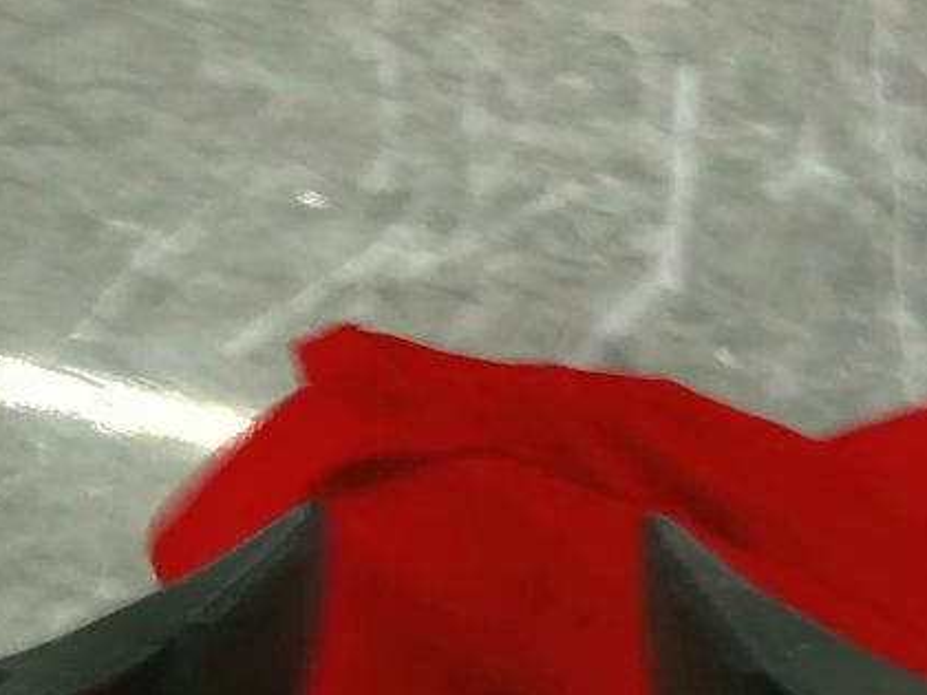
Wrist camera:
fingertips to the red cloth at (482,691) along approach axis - 1.5 inches.
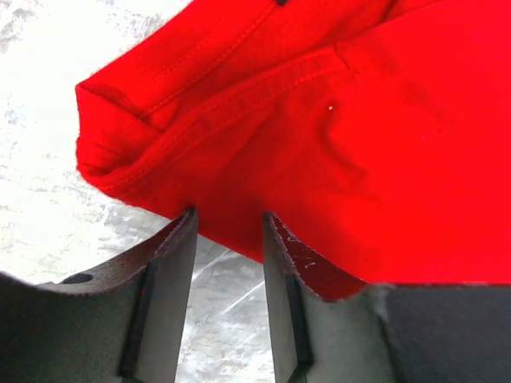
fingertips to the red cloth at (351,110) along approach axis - 1.2 inches.
